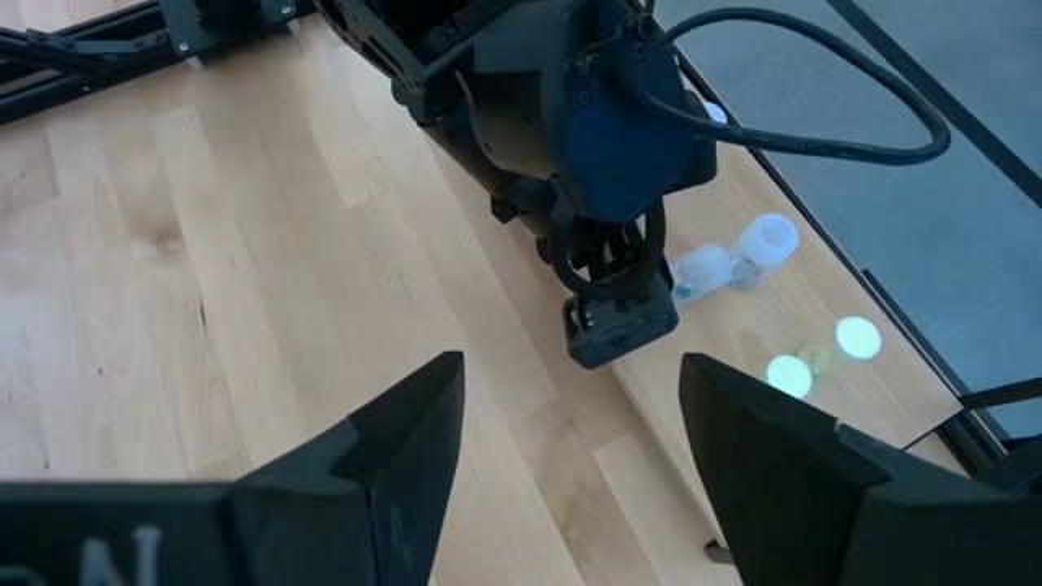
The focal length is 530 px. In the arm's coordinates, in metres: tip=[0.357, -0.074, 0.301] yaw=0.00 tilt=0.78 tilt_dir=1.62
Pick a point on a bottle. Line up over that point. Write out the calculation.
Bottle: pixel (700, 269)
Spot straight below the gripper: (547, 483)
Error right in the picture: about 0.112 m
Error up in the picture: about 0.141 m
Picture right, in the arm's axes = (cos(yaw), sin(yaw)) = (cos(0.00), sin(0.00)) = (1.000, 0.000)
Picture up, in the arm's axes = (-sin(yaw), cos(yaw)) = (0.000, 1.000)
Move = error right * picture right + error up * picture up = 0.112 * (1.000, 0.000) + 0.141 * (0.000, 1.000) = (0.112, 0.141) m
New position = tip + move = (0.357, -0.074) + (0.112, 0.141) = (0.469, 0.067) m
Length of the move = sqrt(0.112^2 + 0.141^2) = 0.180 m
Already lined up (within 0.02 m)? 0.180 >= 0.02, so no
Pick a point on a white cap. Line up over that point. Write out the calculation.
White cap: pixel (769, 241)
Spot straight below the gripper: (547, 483)
Error right in the picture: about 0.149 m
Error up in the picture: about 0.144 m
Picture right, in the arm's axes = (cos(yaw), sin(yaw)) = (cos(0.00), sin(0.00)) = (1.000, 0.000)
Picture up, in the arm's axes = (-sin(yaw), cos(yaw)) = (0.000, 1.000)
Move = error right * picture right + error up * picture up = 0.149 * (1.000, 0.000) + 0.144 * (0.000, 1.000) = (0.149, 0.144) m
New position = tip + move = (0.357, -0.074) + (0.149, 0.144) = (0.506, 0.070) m
Length of the move = sqrt(0.149^2 + 0.144^2) = 0.207 m
Already lined up (within 0.02 m)? 0.207 >= 0.02, so no
